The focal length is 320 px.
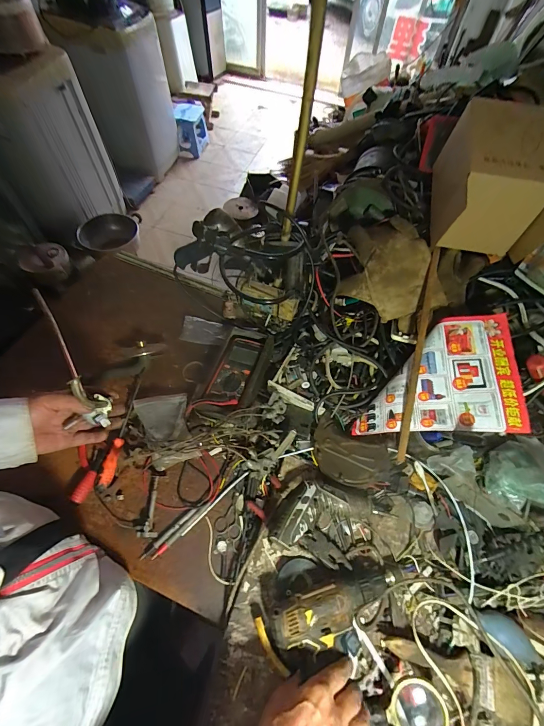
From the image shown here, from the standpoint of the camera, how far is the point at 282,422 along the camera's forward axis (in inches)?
25.60

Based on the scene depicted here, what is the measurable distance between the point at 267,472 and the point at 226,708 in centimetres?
31.5

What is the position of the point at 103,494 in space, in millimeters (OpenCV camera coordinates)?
(-302, 236, 572)

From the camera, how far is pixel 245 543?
561 millimetres

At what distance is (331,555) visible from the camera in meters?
0.521

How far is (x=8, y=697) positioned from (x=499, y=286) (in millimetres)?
900

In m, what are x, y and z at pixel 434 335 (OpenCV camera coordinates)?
(0.298, -0.050, 0.585)

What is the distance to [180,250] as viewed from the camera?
25.68 inches

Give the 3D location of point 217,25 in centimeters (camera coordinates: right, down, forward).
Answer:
(-19.2, -118.2, 111.9)

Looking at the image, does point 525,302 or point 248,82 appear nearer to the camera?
point 525,302

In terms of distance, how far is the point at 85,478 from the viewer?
0.560 metres

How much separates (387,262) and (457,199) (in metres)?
0.146

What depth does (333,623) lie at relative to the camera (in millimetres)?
440

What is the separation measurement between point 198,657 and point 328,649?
0.662m

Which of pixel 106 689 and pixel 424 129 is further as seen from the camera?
pixel 424 129

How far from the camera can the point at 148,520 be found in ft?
1.797

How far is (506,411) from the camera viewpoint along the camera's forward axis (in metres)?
0.509

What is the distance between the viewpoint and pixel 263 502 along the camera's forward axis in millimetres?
591

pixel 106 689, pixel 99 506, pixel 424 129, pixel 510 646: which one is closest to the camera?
pixel 106 689

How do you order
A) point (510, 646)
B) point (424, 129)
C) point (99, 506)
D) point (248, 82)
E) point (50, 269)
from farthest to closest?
point (248, 82) → point (50, 269) → point (424, 129) → point (99, 506) → point (510, 646)

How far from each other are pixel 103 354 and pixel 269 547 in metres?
0.538

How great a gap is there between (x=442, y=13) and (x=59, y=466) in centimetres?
298.3

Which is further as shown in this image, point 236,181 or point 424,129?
point 236,181
